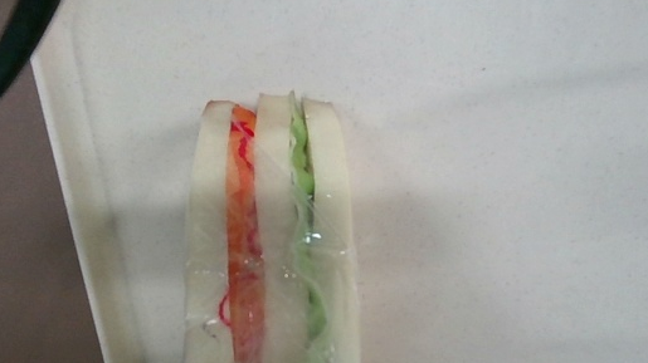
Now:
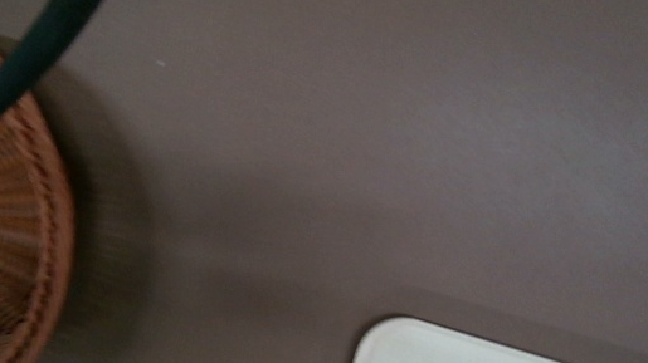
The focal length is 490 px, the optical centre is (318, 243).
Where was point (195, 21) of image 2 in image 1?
out of view
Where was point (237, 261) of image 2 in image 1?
out of view
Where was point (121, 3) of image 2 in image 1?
out of view
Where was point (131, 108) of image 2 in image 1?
out of view
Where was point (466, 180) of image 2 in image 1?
out of view
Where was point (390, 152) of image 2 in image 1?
out of view
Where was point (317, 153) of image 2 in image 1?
out of view
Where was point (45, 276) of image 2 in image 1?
out of view
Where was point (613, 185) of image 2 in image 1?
out of view
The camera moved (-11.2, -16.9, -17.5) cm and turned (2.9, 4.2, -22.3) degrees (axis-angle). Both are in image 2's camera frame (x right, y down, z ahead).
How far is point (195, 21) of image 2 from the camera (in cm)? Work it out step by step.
Match in image 1: out of view, so can't triangulate
Estimated depth ≈ 33.0 cm
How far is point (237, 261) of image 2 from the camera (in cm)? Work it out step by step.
Match in image 1: out of view, so can't triangulate
Estimated depth ≈ 35.5 cm
